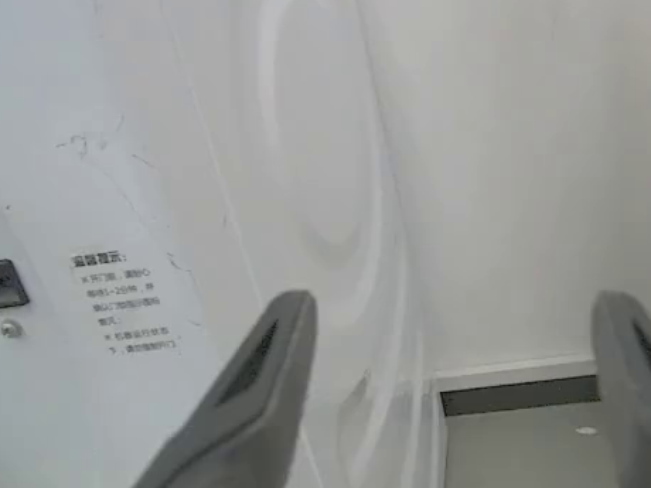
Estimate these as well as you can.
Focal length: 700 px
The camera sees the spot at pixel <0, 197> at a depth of 290 millimeters.
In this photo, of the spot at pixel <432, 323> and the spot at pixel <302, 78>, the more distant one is the spot at pixel <432, 323>.
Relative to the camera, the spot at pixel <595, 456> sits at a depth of 776 millimeters.
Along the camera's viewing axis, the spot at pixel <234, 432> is 84 millimeters out.
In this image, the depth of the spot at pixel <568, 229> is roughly 774 millimeters.
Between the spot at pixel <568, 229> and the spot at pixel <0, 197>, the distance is 629 millimeters.
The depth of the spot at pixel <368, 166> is 650 millimeters.
